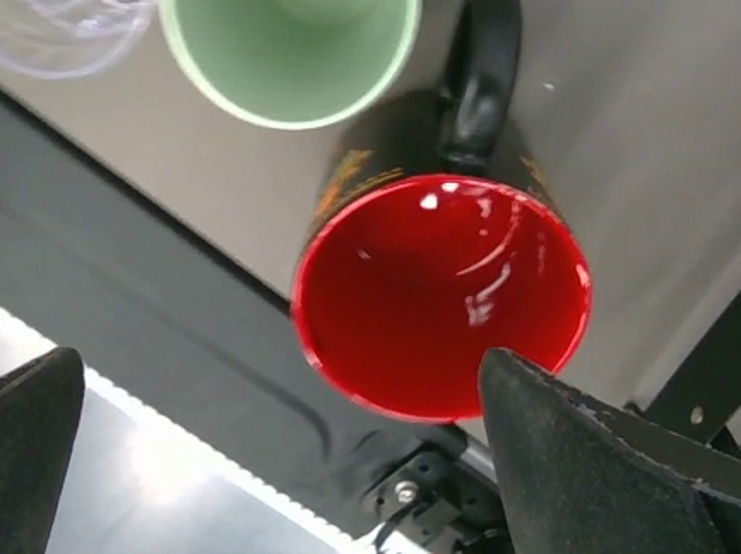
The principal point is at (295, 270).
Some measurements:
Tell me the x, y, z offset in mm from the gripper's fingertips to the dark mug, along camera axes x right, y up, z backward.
[77, 27, -188]
